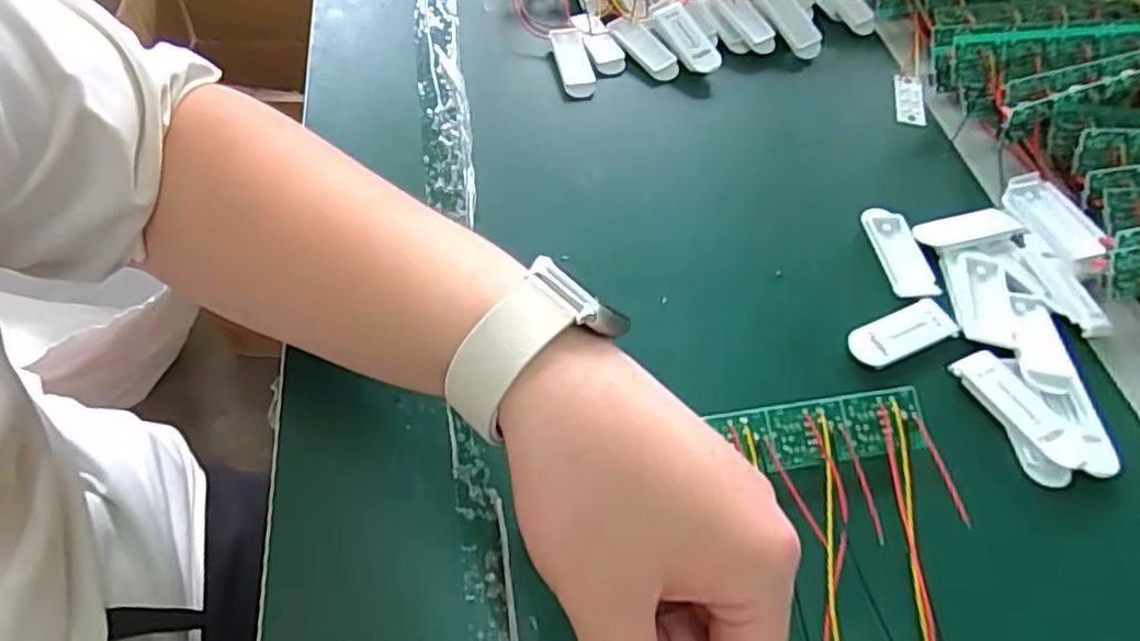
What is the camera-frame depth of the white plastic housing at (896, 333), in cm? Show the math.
Edge pixels: (850, 355), (947, 313)
Actual size across the line of sight ≈ 5.1 cm
Size in the image = √((947 − 850)² + (355 − 313)²) = 106 px
Focal length ≈ 690 px
Depth = focal length × actual size / size in the image = 690 × 5.1 / 106 = 33.2 cm
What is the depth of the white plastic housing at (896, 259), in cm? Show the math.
Edge pixels: (878, 208), (921, 298)
Actual size across the line of sight ≈ 5.3 cm
Size in the image = √((921 − 878)² + (298 − 208)²) = 100 px
Depth = focal length × actual size / size in the image = 690 × 5.3 / 100 = 36.6 cm
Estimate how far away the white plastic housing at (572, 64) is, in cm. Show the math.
Edge pixels: (562, 29), (584, 99)
Actual size across the line of sight ≈ 4.9 cm
Size in the image = √((584 − 562)² + (99 − 29)²) = 73 px
Depth = focal length × actual size / size in the image = 690 × 4.9 / 73 = 46.3 cm
